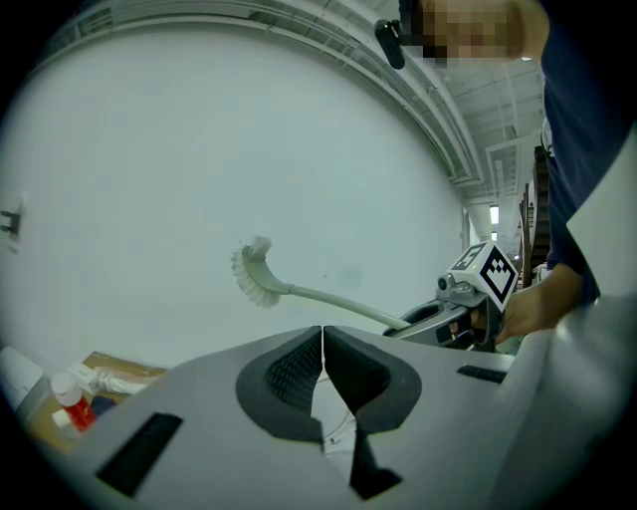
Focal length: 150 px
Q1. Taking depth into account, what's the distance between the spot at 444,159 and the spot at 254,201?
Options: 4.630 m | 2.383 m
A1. 2.383 m

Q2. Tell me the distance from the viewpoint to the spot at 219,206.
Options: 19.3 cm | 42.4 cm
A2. 42.4 cm

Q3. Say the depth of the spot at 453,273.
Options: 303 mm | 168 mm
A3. 168 mm

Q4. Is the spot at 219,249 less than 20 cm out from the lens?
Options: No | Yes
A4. No

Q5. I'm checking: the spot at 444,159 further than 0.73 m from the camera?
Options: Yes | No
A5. Yes

